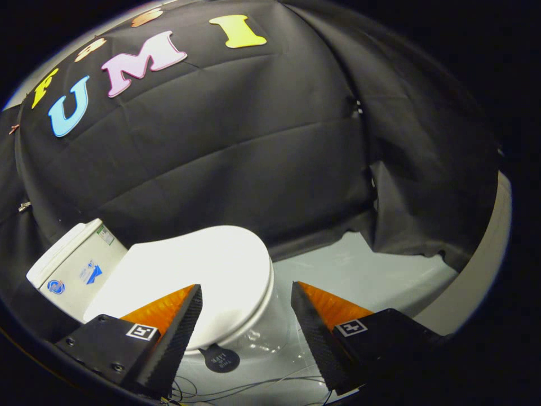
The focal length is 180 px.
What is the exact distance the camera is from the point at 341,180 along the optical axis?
79.2 cm

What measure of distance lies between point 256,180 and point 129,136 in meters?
0.545

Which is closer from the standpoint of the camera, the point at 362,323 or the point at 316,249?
the point at 362,323

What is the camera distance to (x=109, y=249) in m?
0.393

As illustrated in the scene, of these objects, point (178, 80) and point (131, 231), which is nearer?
point (178, 80)

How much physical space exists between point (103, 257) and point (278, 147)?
2.421 ft

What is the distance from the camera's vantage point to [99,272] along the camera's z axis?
0.314 meters

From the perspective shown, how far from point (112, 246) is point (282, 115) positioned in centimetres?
78.3

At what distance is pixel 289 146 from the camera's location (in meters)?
0.673

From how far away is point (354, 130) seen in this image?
69.1 cm

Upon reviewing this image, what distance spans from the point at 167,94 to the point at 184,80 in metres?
0.088

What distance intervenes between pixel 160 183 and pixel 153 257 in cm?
36.7

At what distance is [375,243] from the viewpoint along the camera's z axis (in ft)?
2.701

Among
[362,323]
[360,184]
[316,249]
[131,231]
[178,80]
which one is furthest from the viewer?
[316,249]

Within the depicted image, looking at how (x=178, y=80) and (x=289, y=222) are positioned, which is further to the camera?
(x=289, y=222)

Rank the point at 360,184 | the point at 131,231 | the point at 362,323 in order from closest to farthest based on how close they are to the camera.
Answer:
1. the point at 362,323
2. the point at 131,231
3. the point at 360,184

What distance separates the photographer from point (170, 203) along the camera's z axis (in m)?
0.665

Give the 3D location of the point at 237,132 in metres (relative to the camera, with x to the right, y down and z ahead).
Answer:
(-0.110, -0.291, 0.609)

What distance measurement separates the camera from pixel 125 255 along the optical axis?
1.326ft

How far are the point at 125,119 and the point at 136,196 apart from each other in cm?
37.1

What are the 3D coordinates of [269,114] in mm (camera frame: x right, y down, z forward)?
(5, -367, 602)

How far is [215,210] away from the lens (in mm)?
724

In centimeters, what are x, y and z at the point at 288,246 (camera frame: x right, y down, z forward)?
(9.3, 23.9, 87.7)
